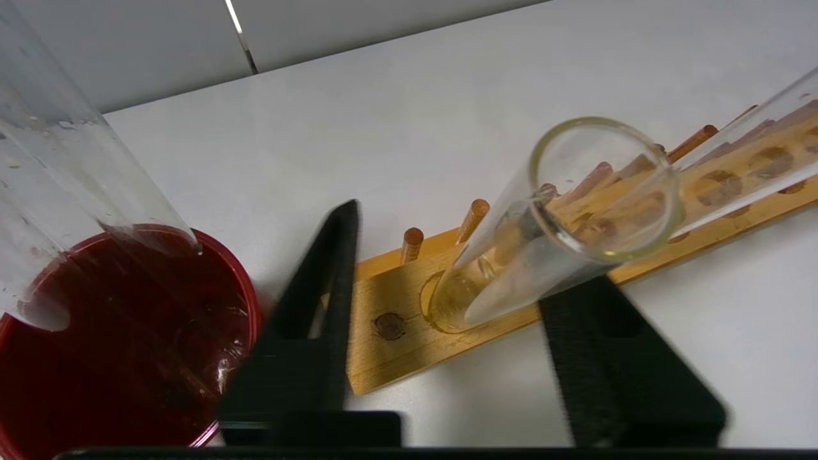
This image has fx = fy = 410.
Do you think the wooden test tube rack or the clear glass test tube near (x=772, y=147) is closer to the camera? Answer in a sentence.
Looking at the wooden test tube rack and the clear glass test tube near (x=772, y=147), what sits nearer the lens is the wooden test tube rack.
